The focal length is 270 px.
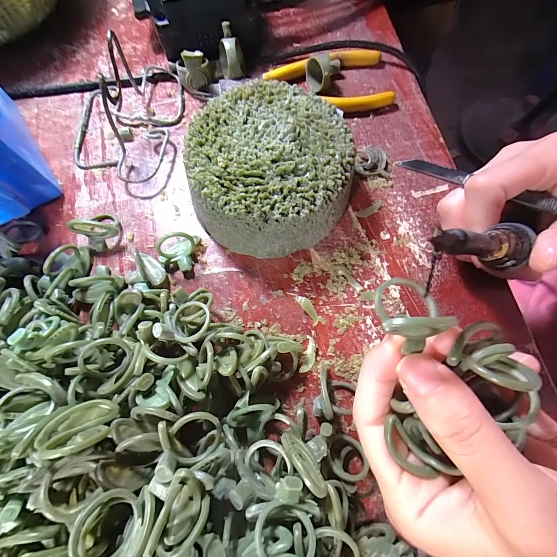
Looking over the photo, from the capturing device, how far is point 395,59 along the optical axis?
23.8cm

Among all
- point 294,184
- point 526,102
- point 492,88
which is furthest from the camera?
point 492,88

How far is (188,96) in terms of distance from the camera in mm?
225

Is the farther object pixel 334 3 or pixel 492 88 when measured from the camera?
pixel 492 88

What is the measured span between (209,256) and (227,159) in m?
0.06

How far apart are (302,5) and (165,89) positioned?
147 millimetres

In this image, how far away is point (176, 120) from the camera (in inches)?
8.53

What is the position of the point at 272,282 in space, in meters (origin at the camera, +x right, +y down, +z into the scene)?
(-0.004, 0.002, 0.180)

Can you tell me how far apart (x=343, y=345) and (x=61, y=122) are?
273 mm

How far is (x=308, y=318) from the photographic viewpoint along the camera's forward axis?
173 millimetres

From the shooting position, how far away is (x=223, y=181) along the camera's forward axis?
151mm

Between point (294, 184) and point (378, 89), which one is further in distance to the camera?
point (378, 89)

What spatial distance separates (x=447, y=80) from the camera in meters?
1.29

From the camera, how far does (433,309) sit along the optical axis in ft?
0.58

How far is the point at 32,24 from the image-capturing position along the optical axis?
0.735 feet

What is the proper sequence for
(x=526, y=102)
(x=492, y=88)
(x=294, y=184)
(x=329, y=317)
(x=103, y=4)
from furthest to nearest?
(x=492, y=88) → (x=526, y=102) → (x=103, y=4) → (x=329, y=317) → (x=294, y=184)

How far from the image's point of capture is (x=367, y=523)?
0.460 feet

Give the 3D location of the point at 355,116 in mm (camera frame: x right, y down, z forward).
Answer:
(62, -131, 221)

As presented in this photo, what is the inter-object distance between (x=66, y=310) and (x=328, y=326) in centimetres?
15.6

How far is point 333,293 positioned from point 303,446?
0.291ft

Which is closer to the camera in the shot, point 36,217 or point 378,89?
point 36,217

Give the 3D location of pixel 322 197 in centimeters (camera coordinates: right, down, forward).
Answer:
(2.5, -4.5, 15.2)

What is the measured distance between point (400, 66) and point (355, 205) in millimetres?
149
